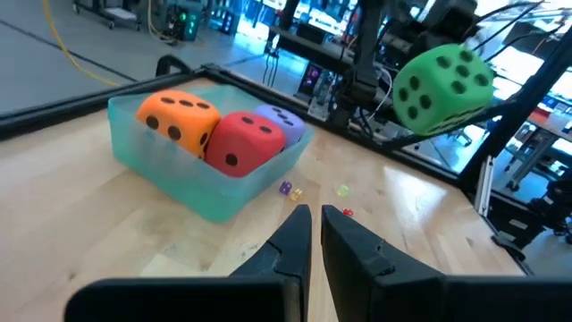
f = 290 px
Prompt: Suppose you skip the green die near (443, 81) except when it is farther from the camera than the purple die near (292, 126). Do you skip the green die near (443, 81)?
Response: Yes.

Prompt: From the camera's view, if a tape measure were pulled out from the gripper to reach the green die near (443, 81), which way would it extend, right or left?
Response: Right.

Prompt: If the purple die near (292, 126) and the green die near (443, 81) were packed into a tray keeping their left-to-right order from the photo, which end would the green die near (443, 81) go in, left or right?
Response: Right.

